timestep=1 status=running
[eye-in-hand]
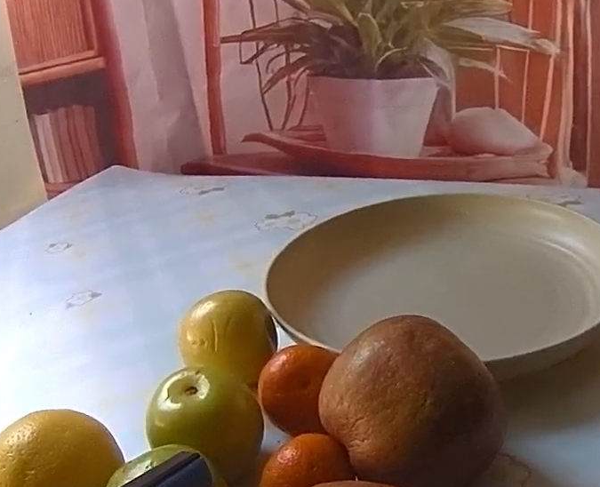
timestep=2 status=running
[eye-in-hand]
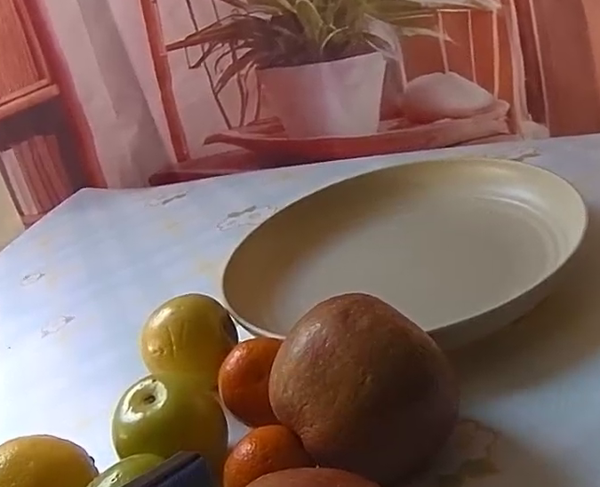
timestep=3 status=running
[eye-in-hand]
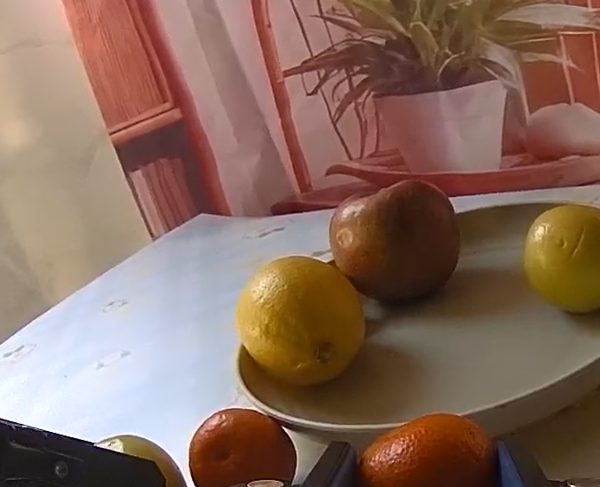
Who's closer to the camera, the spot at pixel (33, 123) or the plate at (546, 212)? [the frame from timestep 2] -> plate at (546, 212)
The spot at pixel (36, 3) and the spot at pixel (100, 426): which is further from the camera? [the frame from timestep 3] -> spot at pixel (36, 3)
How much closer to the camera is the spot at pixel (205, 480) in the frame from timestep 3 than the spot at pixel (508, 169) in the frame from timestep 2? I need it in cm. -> 16.3
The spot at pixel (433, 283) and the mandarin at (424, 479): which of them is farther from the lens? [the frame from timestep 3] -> spot at pixel (433, 283)
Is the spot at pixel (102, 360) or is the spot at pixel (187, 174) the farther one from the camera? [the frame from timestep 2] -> spot at pixel (187, 174)
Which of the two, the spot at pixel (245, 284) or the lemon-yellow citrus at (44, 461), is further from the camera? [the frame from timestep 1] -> spot at pixel (245, 284)
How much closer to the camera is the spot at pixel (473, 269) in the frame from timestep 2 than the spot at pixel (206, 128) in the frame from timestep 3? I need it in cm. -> 46.6
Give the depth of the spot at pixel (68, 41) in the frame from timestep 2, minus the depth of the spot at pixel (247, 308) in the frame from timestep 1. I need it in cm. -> 44.6
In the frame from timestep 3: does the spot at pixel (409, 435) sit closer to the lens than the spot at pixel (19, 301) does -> Yes.
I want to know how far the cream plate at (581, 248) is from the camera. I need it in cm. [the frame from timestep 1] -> 35.9
